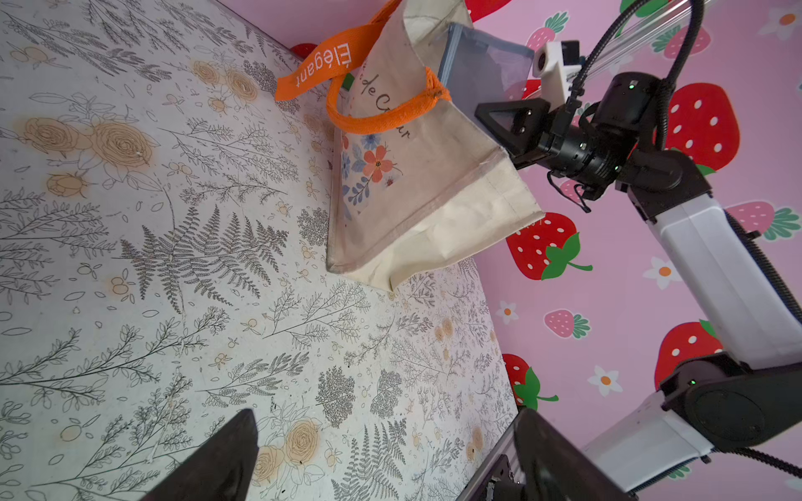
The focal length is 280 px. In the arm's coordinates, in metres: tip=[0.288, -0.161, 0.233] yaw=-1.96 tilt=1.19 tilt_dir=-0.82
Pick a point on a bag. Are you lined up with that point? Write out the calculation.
Bag: at (432, 192)
Going straight down, the gripper lands at: (193, 429)
Gap right in the picture ≈ 0.117 m
Gap up in the picture ≈ 0.208 m
Picture right, in the arm's axes = (cos(yaw), sin(yaw)) = (cos(-1.96), sin(-1.96)) = (-0.379, -0.925)
Picture up, in the arm's axes = (-sin(yaw), cos(yaw)) = (0.925, -0.379)
Move = gap right · picture right + gap up · picture up = 0.117 · (-0.379, -0.925) + 0.208 · (0.925, -0.379) = (0.148, -0.187) m
Goal = tip + move = (0.288, -0.161) + (0.148, -0.187) = (0.436, -0.348) m
Length of the move = √(0.148² + (-0.187)²) = 0.238 m
Lined up (within 0.02 m)? 0.238 ≥ 0.02, so no
